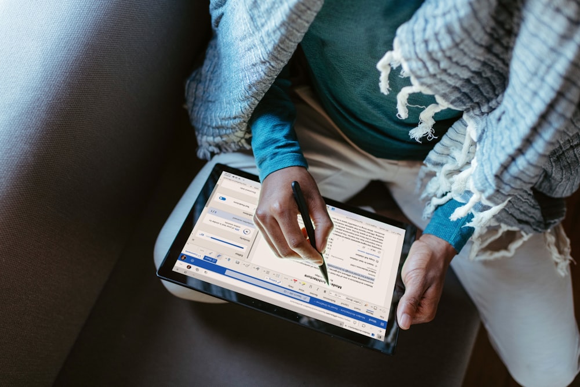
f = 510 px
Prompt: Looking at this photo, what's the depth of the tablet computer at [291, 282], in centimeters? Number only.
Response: 63.2

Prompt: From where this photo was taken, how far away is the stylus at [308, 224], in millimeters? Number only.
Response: 600

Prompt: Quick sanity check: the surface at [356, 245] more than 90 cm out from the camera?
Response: No.

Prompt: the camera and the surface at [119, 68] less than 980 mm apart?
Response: Yes.

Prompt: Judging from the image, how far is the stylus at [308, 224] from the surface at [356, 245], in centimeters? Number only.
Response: 9.4

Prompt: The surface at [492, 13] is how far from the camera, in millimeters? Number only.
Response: 449

